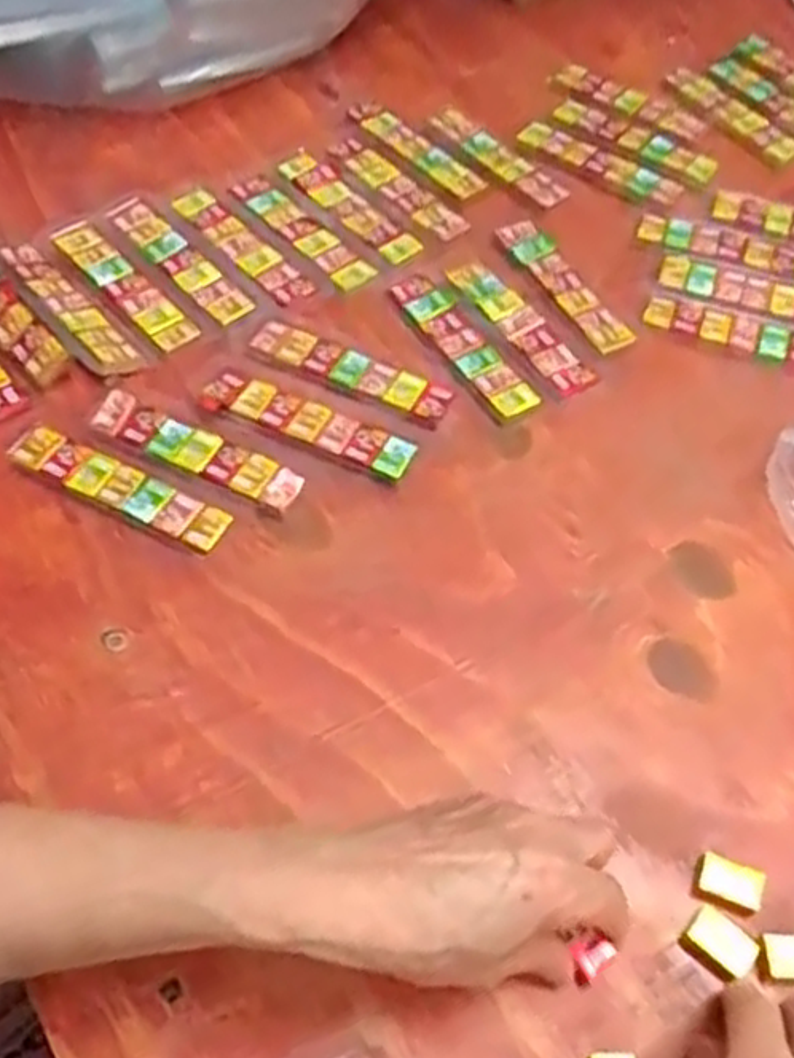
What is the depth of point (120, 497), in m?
0.497
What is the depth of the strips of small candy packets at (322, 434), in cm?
52.8
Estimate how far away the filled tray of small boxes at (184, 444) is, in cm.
51.5
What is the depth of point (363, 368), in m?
0.549
